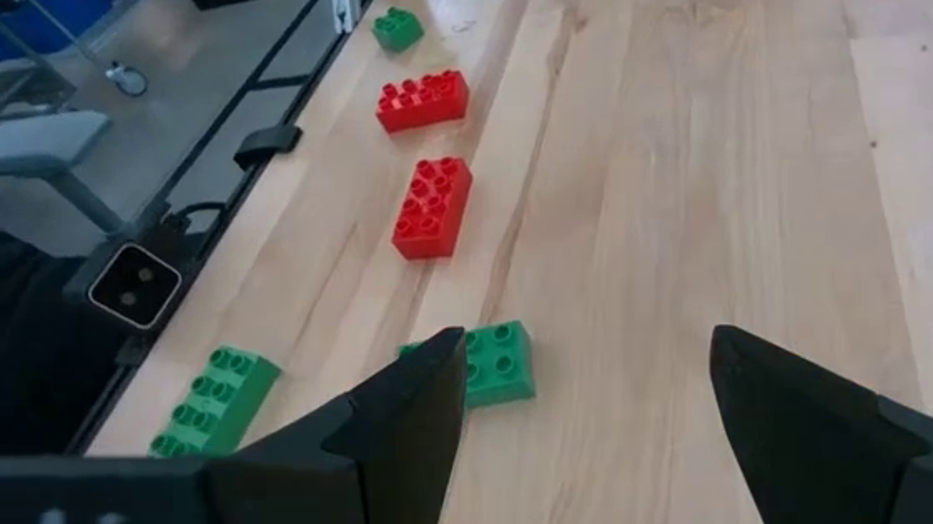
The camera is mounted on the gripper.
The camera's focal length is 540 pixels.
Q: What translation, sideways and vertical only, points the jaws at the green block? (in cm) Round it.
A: Left: 3 centimeters and down: 8 centimeters.
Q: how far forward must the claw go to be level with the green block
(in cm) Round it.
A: 12 centimeters.
